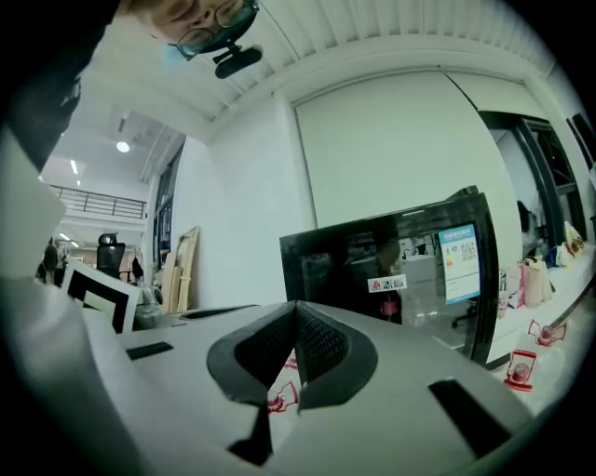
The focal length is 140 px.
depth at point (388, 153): 824 millimetres
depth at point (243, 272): 1101 millimetres
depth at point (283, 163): 1008 millimetres
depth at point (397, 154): 798 millimetres
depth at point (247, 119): 1299 millimetres
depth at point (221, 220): 1284 millimetres
